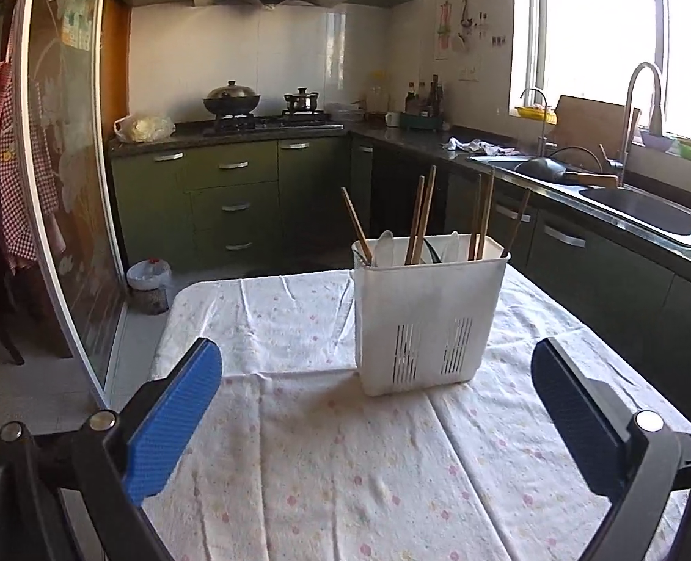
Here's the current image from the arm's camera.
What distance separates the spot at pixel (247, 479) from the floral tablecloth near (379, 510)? approximately 11.6 centimetres
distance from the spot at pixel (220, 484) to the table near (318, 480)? approximately 8.7 centimetres
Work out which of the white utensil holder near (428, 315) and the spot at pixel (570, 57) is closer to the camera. the white utensil holder near (428, 315)
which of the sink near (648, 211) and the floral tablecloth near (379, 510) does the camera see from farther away the sink
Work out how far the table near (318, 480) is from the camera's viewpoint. approximately 29.8 centimetres
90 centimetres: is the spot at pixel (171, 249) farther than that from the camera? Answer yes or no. yes
